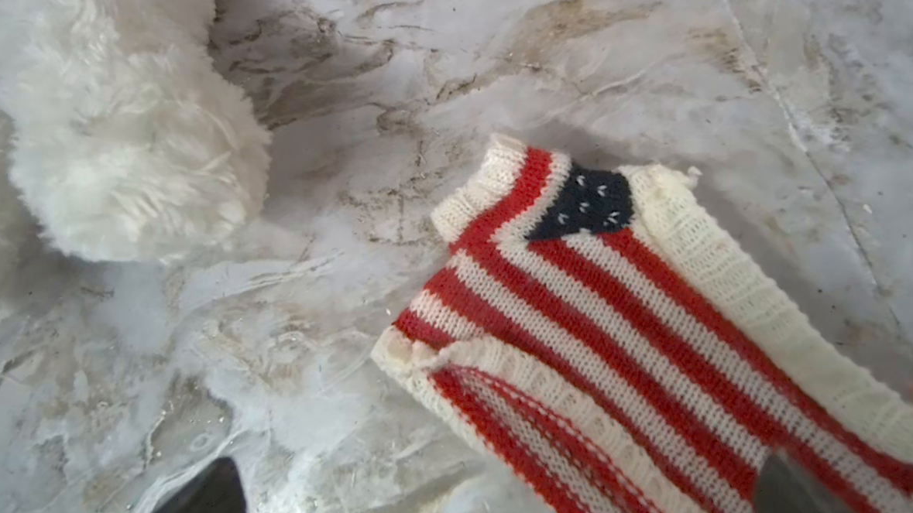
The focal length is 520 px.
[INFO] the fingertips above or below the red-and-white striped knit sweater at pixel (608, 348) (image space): Below.
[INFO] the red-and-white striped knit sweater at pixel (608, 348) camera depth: 6.8 inches.
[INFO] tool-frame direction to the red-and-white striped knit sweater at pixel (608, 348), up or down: Down.
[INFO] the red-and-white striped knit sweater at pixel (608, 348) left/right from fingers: Right by 1.5 inches.
